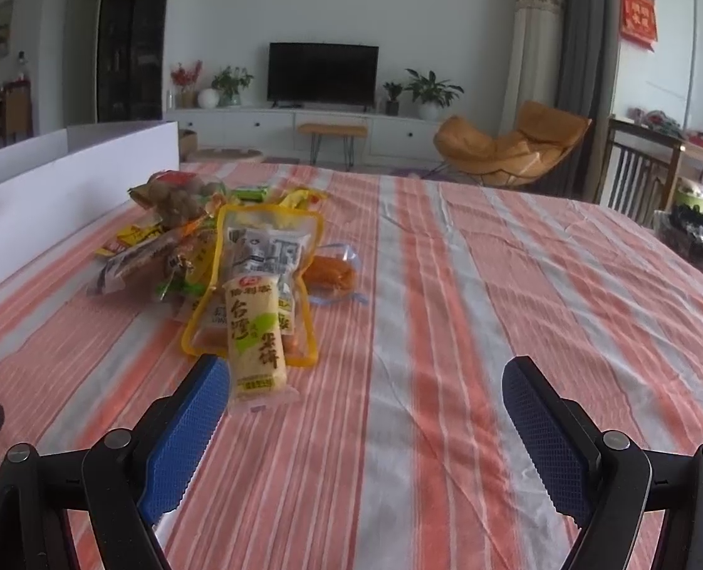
Measured point to point, the pale cake packet seen at (256,340) and point (234,462) are 7.6 cm apart.
Of the pale cake packet seen at (256,340) and the striped cloth seen at (429,340), the one nearer the lens is the pale cake packet.
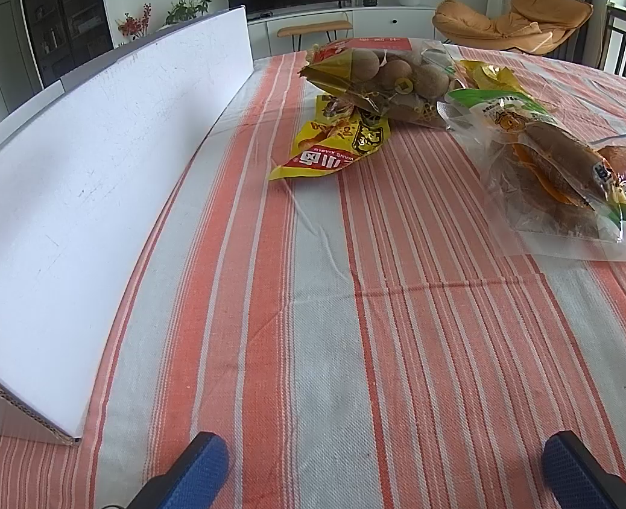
Measured point to point, point (599,476) and point (423,394) are 6.2 cm apart.
Of point (423,394) and point (588,488), the one nearer the lens is point (588,488).
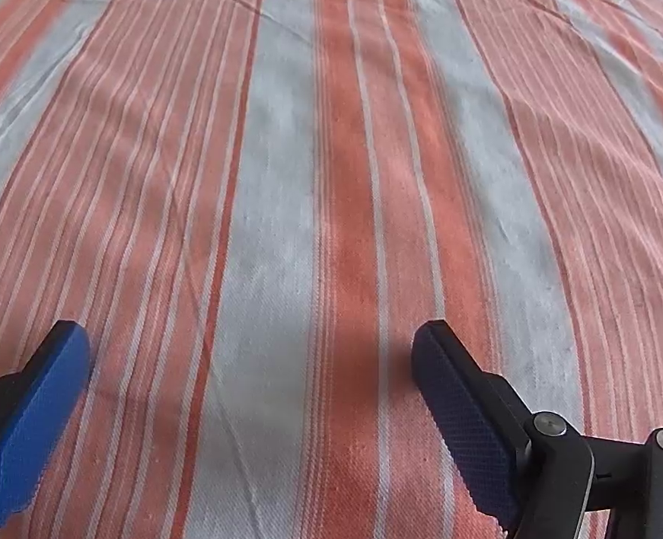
Measured point to point, point (390,468) and the striped-cloth counter seen at (327,78) are 14.2 cm apart.
Of the striped-cloth counter seen at (327,78) and point (182,206), the one nearer the lens is point (182,206).
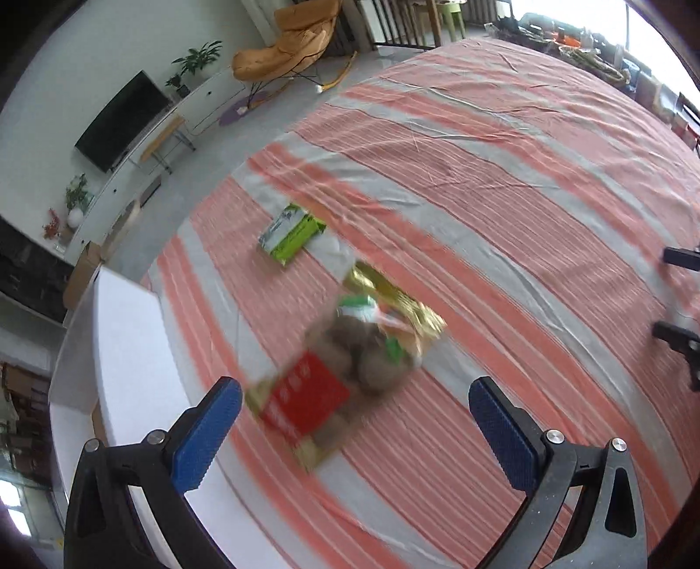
Measured point to point, point (265,364) and point (205,384) are 7.5 cm apart.
Of the white foam box seen at (127,333) and point (221,230), the one nearer the lens is the white foam box seen at (127,333).
